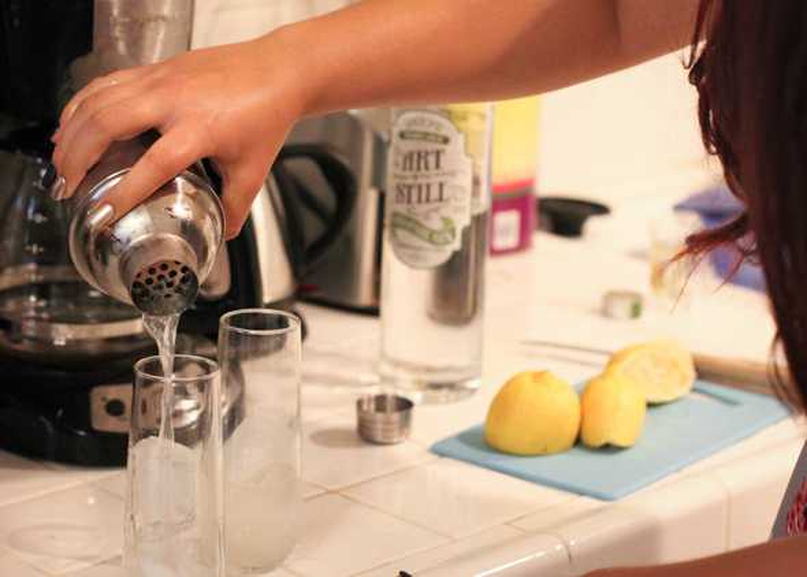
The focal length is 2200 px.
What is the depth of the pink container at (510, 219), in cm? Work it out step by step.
Edge pixels: (513, 186), (513, 253)
True size ~ 6.1 cm
Size in pixels = 253 - 186 = 67 px
Depth = focal length * true size / size in pixels = 2200 * 6.1 / 67 = 200.3 cm
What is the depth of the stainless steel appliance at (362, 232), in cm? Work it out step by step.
Edge pixels: (348, 110), (339, 305)
True size ~ 16.2 cm
Size in pixels = sqrt((348 - 339)**2 + (305 - 110)**2) = 195 px
Depth = focal length * true size / size in pixels = 2200 * 16.2 / 195 = 182.8 cm
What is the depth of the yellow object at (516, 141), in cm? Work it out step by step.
Edge pixels: (517, 98), (514, 185)
True size ~ 7.8 cm
Size in pixels = sqrt((517 - 514)**2 + (185 - 98)**2) = 87 px
Depth = focal length * true size / size in pixels = 2200 * 7.8 / 87 = 197.2 cm
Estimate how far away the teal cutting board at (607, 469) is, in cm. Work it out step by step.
Edge pixels: (465, 462), (778, 404)
True size ~ 22.2 cm
Size in pixels = sqrt((778 - 465)**2 + (462 - 404)**2) = 318 px
Depth = focal length * true size / size in pixels = 2200 * 22.2 / 318 = 153.6 cm
